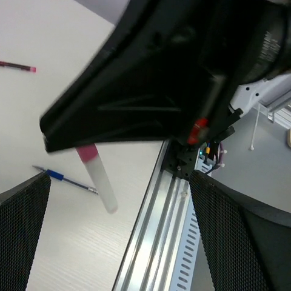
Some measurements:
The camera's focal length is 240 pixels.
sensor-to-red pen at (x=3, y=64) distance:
46.3 cm
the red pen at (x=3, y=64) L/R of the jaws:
left
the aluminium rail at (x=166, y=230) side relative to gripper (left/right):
right
